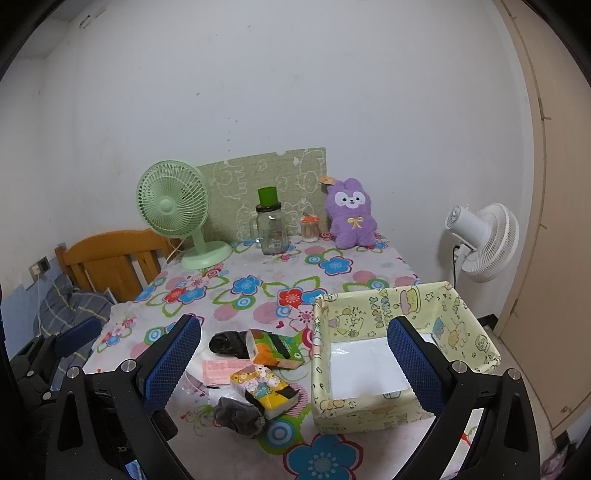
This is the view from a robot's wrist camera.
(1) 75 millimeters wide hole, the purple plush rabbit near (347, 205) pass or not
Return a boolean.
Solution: False
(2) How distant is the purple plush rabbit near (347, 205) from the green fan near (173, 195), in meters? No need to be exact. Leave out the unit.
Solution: 0.47
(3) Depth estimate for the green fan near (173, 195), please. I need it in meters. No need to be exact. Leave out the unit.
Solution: 0.49
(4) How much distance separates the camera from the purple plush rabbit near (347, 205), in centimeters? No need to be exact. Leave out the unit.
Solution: 62
